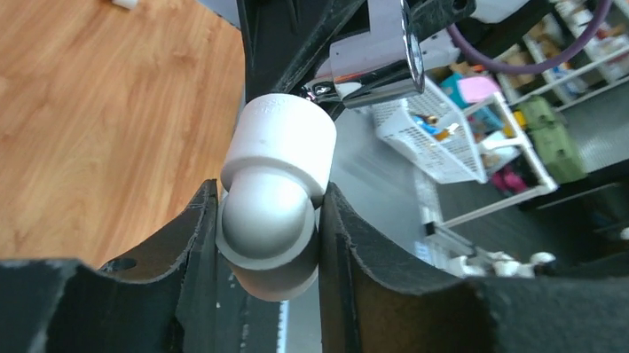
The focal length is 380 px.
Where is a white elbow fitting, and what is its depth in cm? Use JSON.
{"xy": [278, 162], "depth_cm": 11.8}
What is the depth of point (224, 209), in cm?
12.0
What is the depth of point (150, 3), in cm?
63.2
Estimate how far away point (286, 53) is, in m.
0.15
